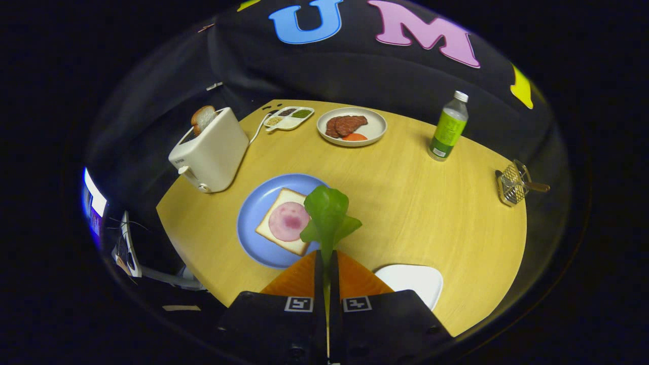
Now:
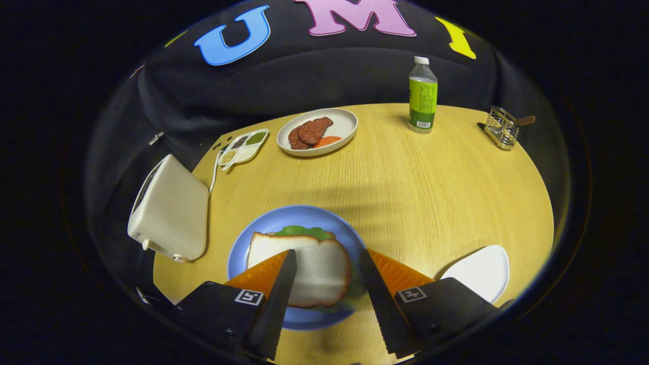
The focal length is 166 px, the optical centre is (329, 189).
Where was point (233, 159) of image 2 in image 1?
[277, 125]
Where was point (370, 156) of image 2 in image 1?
[382, 161]
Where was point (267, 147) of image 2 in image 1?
[307, 124]
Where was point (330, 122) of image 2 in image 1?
[365, 123]
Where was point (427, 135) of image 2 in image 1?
[438, 163]
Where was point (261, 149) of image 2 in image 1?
[302, 125]
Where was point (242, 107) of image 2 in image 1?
[300, 82]
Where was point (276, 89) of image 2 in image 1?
[335, 77]
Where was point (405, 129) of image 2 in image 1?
[423, 151]
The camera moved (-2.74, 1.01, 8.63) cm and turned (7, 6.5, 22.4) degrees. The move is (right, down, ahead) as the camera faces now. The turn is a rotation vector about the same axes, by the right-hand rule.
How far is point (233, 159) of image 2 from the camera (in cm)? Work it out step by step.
Same point in image 1: (277, 125)
Lens distortion: too large to triangulate
Depth ≈ 40.8 cm
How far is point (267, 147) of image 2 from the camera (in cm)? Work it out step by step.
Same point in image 1: (307, 124)
Lens distortion: too large to triangulate
Depth ≈ 43.3 cm
